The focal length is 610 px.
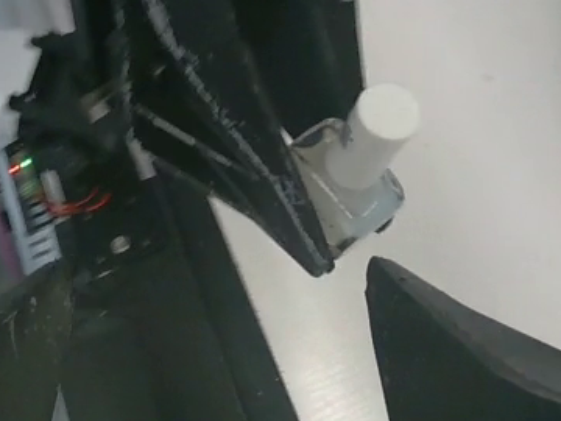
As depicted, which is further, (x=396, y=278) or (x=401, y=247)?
(x=401, y=247)

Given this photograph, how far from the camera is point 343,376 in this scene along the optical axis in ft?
1.55

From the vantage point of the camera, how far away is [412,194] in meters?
0.52

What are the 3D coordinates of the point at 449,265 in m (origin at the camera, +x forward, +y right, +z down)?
(0.504, 0.135, 0.044)

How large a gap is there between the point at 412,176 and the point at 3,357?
46.1 centimetres

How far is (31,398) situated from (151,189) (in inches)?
15.92

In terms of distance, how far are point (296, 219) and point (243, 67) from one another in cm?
4.9

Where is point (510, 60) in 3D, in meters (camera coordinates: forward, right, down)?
(0.566, 0.207, -0.136)

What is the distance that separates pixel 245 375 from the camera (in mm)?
473

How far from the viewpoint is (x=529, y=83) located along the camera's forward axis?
0.56 metres

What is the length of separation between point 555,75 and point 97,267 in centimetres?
43.5

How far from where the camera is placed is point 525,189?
52.7cm

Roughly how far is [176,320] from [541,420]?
0.43m

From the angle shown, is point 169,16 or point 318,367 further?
point 318,367

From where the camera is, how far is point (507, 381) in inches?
3.20

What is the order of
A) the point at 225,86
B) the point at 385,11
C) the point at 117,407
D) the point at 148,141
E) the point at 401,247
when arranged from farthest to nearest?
1. the point at 385,11
2. the point at 401,247
3. the point at 117,407
4. the point at 148,141
5. the point at 225,86

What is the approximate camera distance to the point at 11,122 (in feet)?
1.25

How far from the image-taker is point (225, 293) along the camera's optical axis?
493mm

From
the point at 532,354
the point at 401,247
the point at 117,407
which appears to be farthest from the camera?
the point at 401,247

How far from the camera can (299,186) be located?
0.18 metres

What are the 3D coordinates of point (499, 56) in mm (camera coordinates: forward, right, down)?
(567, 197, -139)

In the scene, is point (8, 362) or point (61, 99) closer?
point (8, 362)
